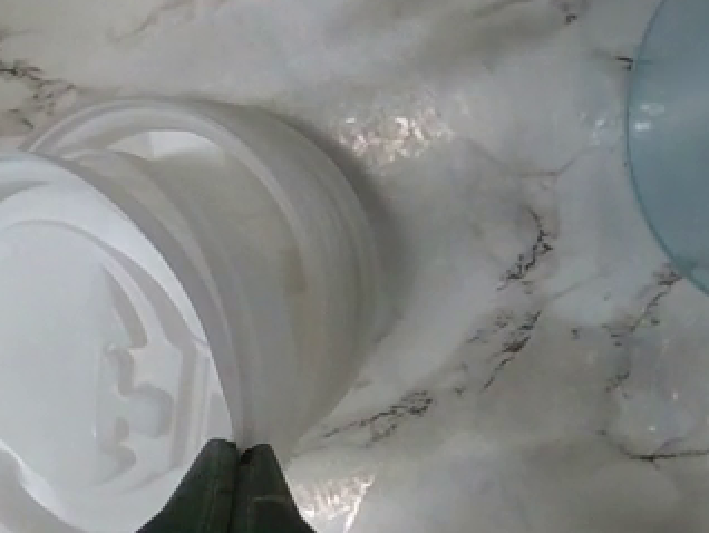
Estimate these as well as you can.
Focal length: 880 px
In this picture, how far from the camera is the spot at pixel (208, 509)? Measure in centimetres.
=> ~10.8cm
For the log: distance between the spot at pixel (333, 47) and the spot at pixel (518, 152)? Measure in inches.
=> ~2.2in
